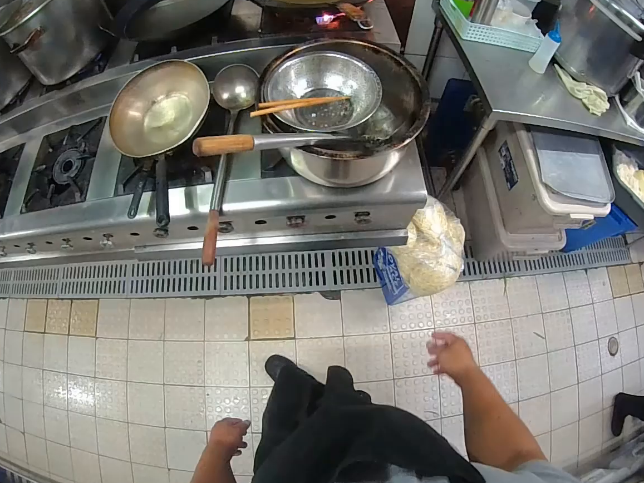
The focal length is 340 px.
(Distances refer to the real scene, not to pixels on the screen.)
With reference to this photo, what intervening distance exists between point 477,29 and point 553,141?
47.4 cm

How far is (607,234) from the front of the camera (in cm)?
154.0

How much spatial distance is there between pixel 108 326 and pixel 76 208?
0.858m

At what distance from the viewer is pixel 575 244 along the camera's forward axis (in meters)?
1.523

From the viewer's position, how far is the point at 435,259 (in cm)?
102.8

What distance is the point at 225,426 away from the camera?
1.878 feet

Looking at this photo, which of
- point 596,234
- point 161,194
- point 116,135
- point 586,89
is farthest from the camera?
point 596,234

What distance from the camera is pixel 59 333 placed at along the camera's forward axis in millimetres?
1351

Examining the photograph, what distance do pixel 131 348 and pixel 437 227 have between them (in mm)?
1400

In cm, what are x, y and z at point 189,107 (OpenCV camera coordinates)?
(-33.9, -35.0, 79.2)

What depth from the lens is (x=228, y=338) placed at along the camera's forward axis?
1.385 m

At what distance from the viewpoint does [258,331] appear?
1.403 metres

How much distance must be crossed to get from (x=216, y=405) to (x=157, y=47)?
1.365m

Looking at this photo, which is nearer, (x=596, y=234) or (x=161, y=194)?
(x=161, y=194)

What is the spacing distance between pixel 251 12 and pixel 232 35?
0.370 ft

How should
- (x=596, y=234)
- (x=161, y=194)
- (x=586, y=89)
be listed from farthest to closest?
(x=596, y=234) > (x=586, y=89) > (x=161, y=194)

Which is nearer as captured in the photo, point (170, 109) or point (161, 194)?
point (161, 194)

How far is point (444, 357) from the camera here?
601 millimetres

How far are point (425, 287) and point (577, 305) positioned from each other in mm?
1114

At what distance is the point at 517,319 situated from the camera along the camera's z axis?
1411 mm

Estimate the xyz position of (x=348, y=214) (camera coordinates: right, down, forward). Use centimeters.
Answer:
(6.6, -6.7, 84.9)

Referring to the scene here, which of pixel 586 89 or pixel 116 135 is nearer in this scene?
pixel 116 135

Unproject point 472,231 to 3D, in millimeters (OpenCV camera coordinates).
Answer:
(757, -57, 1614)
